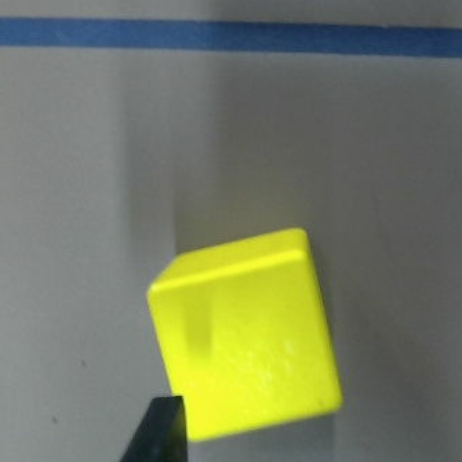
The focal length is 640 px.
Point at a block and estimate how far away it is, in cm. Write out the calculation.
Position in the image: (246, 333)
Edge pixels: (161, 356), (326, 316)
Size in the image = sqrt((326 - 161)^2 + (356 - 316)^2) = 170 px
Actual size ≈ 4.9 cm
Depth = focal length * actual size / size in the image = 640 * 4.9 / 170 = 18.4 cm
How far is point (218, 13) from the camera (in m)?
0.22
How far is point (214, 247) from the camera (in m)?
0.23
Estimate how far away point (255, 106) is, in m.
0.23
